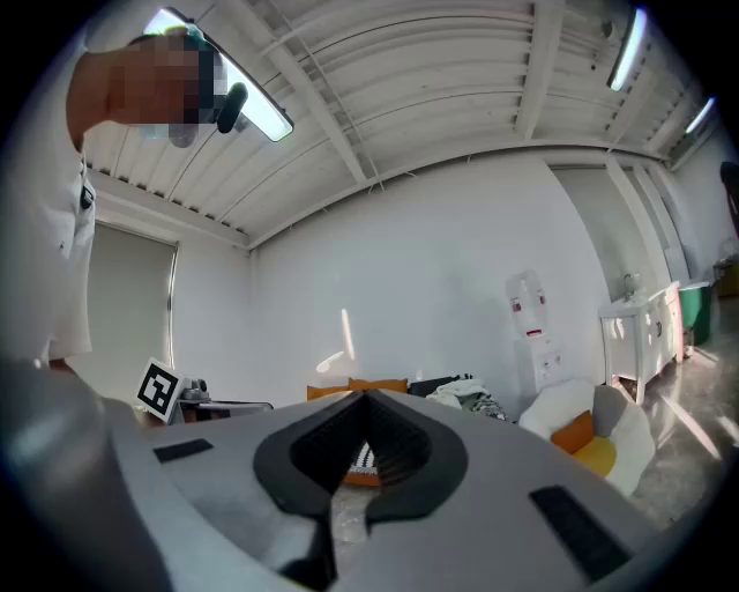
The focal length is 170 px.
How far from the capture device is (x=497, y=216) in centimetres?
132.7

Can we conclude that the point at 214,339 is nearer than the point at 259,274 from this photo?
Yes

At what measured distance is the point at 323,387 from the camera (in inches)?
66.39

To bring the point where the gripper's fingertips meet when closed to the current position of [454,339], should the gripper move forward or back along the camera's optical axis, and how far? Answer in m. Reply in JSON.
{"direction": "forward", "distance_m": 1.247}

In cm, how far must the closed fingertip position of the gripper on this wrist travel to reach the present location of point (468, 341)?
149.1

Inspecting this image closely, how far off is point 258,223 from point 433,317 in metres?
2.45

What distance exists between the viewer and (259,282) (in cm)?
220.9

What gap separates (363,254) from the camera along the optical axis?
68.05 inches

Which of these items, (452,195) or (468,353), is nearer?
(468,353)

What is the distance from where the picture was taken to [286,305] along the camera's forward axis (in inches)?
77.78

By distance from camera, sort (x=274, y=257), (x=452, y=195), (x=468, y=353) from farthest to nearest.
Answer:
1. (x=274, y=257)
2. (x=452, y=195)
3. (x=468, y=353)

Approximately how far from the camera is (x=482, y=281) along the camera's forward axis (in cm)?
133.0

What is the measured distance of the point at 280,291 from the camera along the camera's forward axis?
2.04 meters

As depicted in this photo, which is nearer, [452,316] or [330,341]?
[452,316]

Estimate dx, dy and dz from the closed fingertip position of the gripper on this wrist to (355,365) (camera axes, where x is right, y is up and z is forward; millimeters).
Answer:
(-127, -572, 1503)

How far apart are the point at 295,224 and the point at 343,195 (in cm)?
80.4

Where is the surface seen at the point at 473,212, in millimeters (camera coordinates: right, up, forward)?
(993, 837, 1408)

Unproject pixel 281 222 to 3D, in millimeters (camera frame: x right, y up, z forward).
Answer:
(-1105, 980, 1956)

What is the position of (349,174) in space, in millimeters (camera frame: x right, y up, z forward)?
(-218, 1392, 1672)

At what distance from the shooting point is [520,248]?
1.23 m

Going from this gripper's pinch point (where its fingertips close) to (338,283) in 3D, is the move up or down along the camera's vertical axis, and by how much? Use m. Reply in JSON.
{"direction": "up", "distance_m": 0.224}

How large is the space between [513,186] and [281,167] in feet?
7.66

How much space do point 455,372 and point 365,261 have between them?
51.42 inches

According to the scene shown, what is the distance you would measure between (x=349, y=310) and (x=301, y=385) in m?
1.02

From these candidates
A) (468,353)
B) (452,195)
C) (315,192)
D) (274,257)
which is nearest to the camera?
(468,353)

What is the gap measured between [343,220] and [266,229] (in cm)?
110.4

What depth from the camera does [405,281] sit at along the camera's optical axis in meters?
1.55
